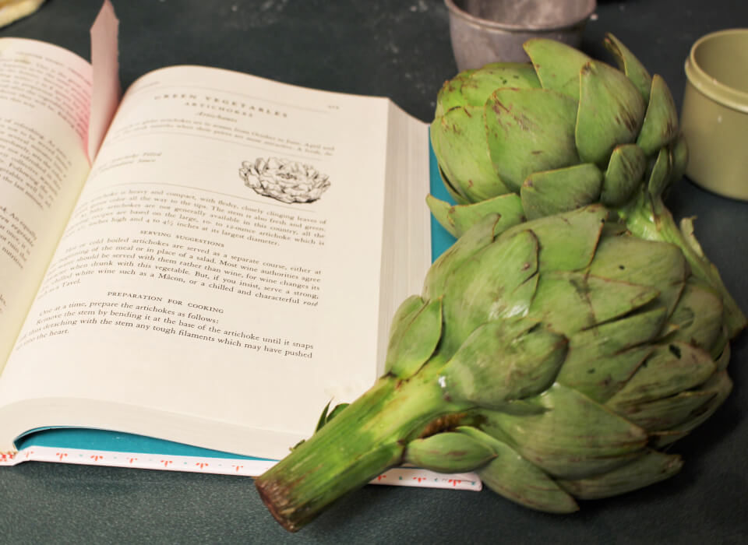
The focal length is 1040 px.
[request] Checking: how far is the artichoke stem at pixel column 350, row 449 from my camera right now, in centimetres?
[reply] around 39.0 centimetres
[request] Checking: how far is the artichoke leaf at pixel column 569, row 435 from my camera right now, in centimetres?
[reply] around 37.2 centimetres
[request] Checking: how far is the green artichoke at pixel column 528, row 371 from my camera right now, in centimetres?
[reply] around 36.9 centimetres
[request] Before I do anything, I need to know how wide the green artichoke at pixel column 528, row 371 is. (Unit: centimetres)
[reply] around 11.1 centimetres
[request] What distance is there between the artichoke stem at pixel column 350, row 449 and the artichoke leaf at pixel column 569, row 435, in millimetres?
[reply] around 82 millimetres
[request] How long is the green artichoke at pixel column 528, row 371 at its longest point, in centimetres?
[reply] around 18.4 centimetres
